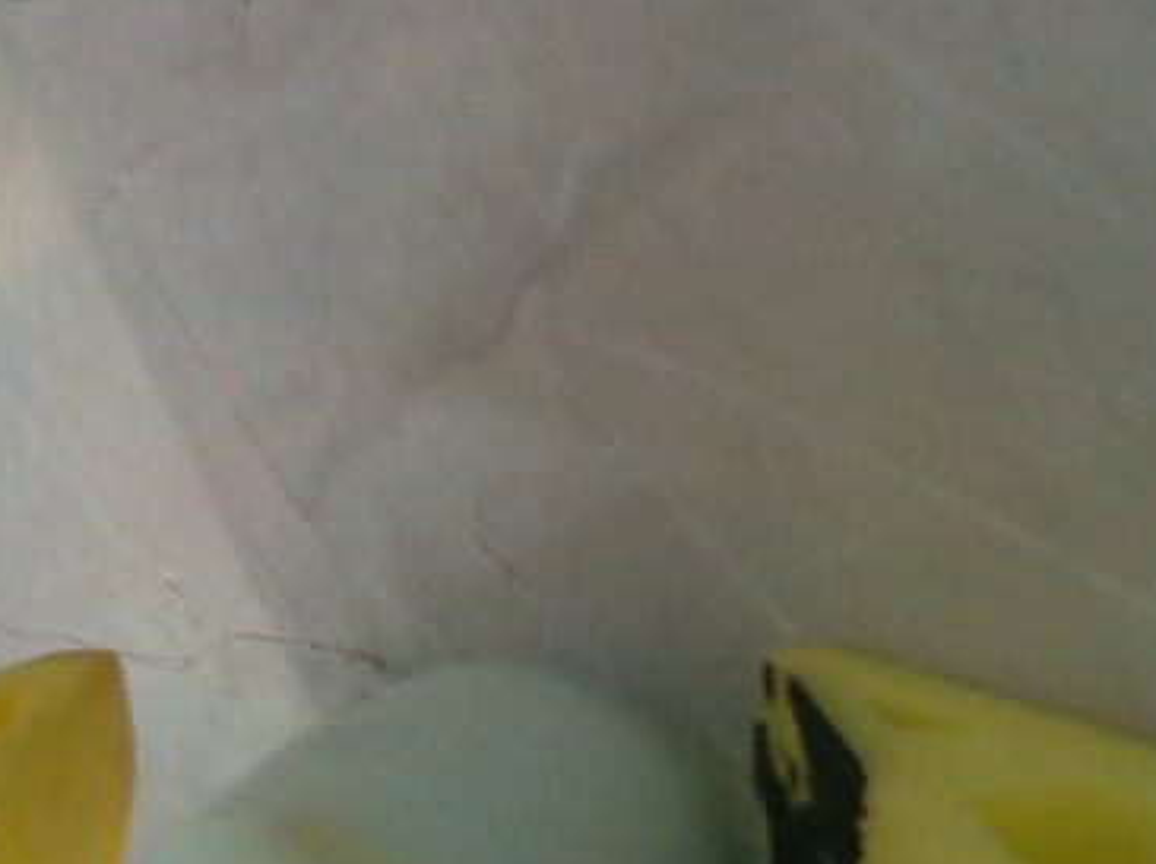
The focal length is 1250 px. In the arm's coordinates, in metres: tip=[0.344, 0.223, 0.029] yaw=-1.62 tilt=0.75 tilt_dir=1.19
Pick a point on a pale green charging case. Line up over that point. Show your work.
Pale green charging case: at (467, 846)
Where the gripper would land: (455, 707)
Offset right in the picture ≈ 0.006 m
Offset up in the picture ≈ -0.006 m
Picture right, in the arm's axes = (cos(yaw), sin(yaw)) = (cos(-1.62), sin(-1.62)) = (-0.049, -0.999)
Picture up, in the arm's axes = (-sin(yaw), cos(yaw)) = (0.999, -0.049)
Move = offset right × picture right + offset up × picture up = 0.006 × (-0.049, -0.999) + (-0.006) × (0.999, -0.049) = (-0.006, -0.006) m
Target = tip + move = (0.344, 0.223) + (-0.006, -0.006) = (0.338, 0.217) m
Distance to move = √((-0.006)² + (-0.006)²) = 0.008 m
Lined up to begin with (within 0.02 m)? 0.008 < 0.02, so yes
